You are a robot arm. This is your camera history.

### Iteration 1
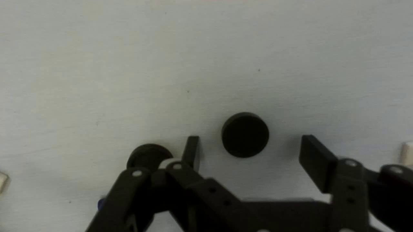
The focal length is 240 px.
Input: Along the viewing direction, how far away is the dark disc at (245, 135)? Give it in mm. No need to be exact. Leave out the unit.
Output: 153
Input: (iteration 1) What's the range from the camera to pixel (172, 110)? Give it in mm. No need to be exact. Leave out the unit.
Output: 150

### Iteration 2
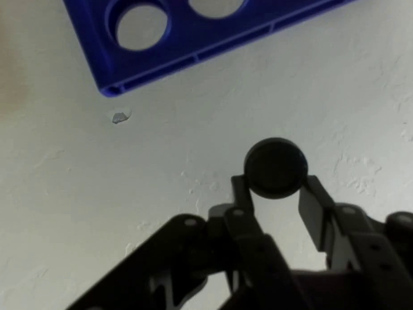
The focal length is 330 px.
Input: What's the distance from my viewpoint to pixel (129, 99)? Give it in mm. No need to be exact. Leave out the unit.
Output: 293
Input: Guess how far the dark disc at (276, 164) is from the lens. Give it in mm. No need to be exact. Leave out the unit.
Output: 166
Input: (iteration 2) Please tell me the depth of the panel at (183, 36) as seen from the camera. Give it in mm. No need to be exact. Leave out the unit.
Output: 137
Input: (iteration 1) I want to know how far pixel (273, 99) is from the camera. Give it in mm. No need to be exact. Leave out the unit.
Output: 152
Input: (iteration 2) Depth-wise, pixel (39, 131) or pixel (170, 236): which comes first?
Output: pixel (170, 236)
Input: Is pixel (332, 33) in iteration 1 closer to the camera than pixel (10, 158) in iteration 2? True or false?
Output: True
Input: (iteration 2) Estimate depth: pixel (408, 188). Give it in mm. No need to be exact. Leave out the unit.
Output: 298
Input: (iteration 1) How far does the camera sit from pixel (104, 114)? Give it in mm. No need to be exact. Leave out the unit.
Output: 148
